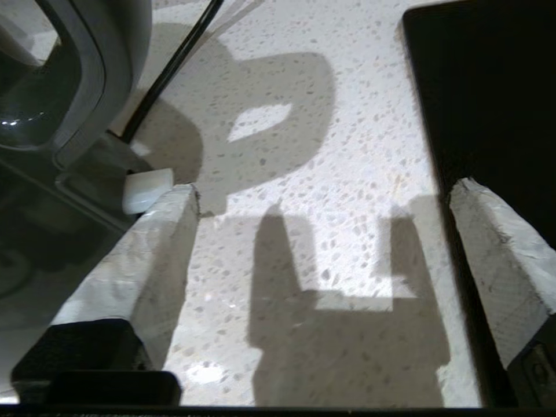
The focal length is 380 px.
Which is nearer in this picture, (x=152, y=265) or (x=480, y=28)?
(x=152, y=265)

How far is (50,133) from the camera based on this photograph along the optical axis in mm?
105

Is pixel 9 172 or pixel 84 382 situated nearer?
pixel 84 382

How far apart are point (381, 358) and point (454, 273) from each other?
48 millimetres

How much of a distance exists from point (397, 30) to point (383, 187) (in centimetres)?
10.8

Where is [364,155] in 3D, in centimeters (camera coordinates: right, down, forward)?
(4.5, -2.8, 19.4)

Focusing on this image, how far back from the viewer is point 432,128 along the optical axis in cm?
18.9

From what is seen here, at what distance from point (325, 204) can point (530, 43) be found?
144 mm

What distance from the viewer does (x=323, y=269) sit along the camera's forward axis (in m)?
0.173

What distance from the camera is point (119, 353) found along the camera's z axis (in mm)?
69

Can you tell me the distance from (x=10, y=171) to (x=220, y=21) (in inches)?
7.72

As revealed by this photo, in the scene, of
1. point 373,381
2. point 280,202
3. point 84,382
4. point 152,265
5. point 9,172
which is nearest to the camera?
point 84,382

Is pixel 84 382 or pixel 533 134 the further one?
pixel 533 134

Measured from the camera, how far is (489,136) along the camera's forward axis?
181 mm

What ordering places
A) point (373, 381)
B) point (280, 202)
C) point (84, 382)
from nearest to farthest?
point (84, 382), point (373, 381), point (280, 202)

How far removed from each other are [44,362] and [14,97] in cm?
7.2

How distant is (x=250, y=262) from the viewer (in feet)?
0.596

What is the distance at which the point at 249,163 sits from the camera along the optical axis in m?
0.206

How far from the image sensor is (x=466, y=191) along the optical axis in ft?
0.380

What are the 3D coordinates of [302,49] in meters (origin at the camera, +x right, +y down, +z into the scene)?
(0.015, -0.099, 0.235)

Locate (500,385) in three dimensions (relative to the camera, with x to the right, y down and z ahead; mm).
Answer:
(83, 66, 136)

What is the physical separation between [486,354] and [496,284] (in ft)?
0.218

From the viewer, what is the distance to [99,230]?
14.5cm
